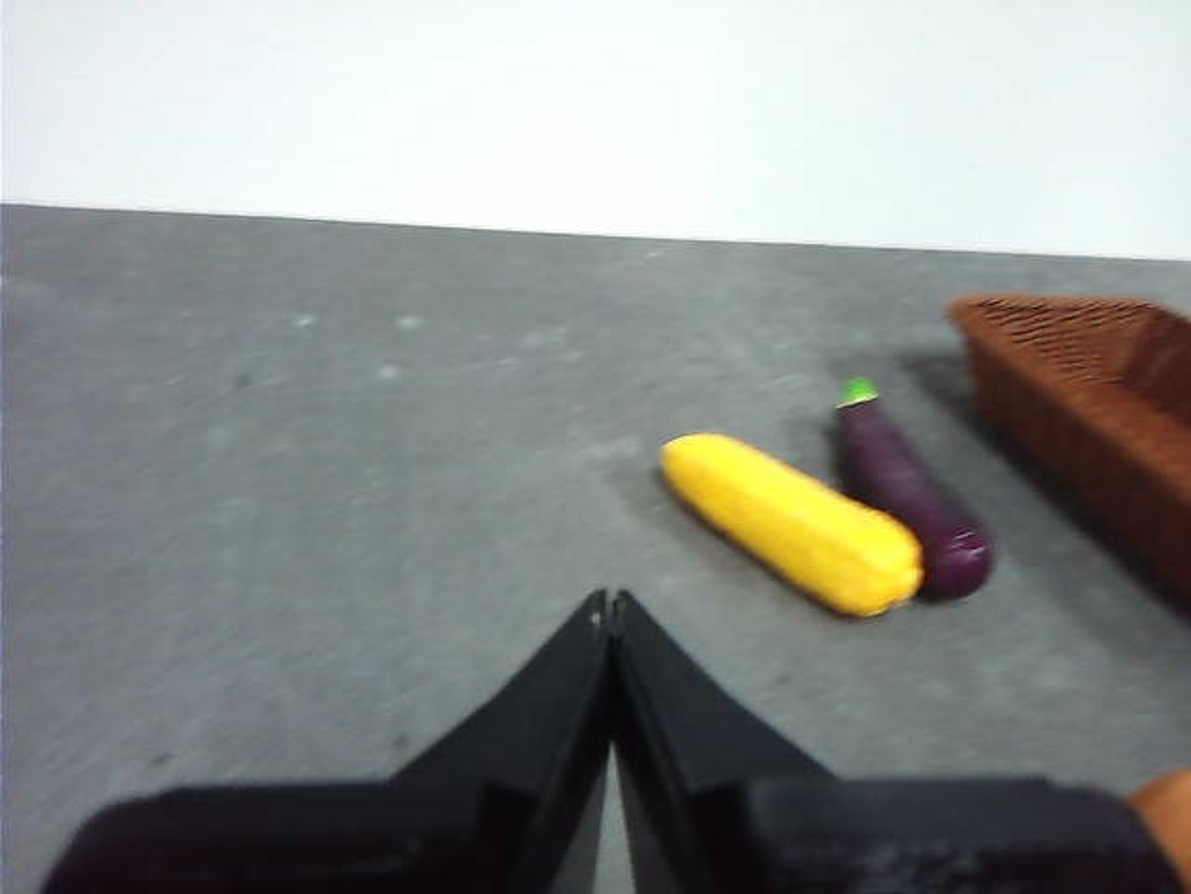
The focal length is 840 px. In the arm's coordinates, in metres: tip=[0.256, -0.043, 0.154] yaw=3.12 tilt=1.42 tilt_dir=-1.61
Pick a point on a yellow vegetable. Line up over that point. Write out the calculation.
Yellow vegetable: at (791, 522)
Where the gripper would land: below the picture
Offset right in the picture ≈ 0.093 m
Offset up in the picture ≈ 0.201 m
Picture right, in the arm's axes = (cos(yaw), sin(yaw)) = (cos(3.12), sin(3.12)) = (-1.000, 0.022)
Picture up, in the arm's axes = (-sin(yaw), cos(yaw)) = (-0.022, -1.000)
Move = offset right · picture right + offset up · picture up = 0.093 · (-1.000, 0.022) + 0.201 · (-0.022, -1.000) = (-0.097, -0.199) m
Target = tip + move = (0.256, -0.043) + (-0.097, -0.199) = (0.159, -0.242) m
Length of the move = √((-0.097)² + (-0.199)²) = 0.221 m
Lined up already (within 0.02 m)? 0.221 ≥ 0.02, so no
